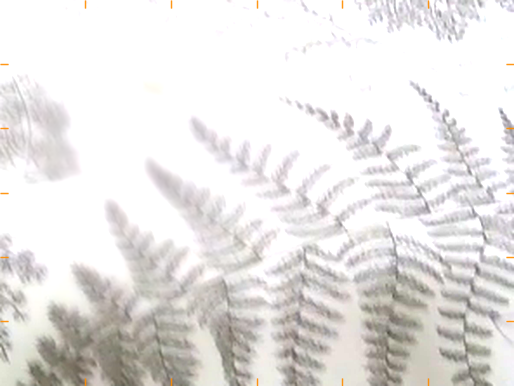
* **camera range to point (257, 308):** 16.9 cm
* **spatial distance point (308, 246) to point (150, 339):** 4.8 cm
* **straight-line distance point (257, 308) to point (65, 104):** 8.5 cm
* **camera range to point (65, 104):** 20.0 cm
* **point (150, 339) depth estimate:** 16.1 cm
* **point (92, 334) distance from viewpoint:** 16.1 cm
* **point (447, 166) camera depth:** 20.2 cm
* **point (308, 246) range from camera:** 18.1 cm
